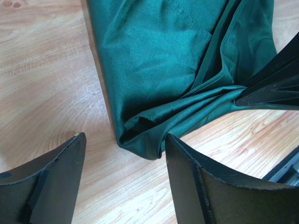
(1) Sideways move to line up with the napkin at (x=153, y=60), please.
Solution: Right: 1.0 inches.
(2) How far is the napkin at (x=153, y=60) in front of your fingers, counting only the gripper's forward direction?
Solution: Approx. 2.8 inches.
